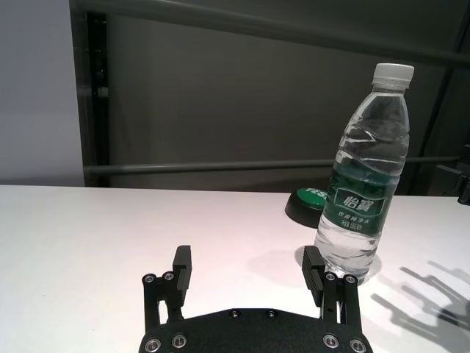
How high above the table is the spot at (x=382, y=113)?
Approx. 18.4 cm.

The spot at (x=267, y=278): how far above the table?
Approx. 0.0 cm.

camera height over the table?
Approx. 20.6 cm.

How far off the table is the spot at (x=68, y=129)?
Approx. 8.9 cm.

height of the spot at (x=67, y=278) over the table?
Approx. 0.0 cm.

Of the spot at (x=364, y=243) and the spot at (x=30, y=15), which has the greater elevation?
The spot at (x=30, y=15).

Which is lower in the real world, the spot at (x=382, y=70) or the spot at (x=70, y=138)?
The spot at (x=70, y=138).

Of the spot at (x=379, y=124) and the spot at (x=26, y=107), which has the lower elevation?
The spot at (x=26, y=107).

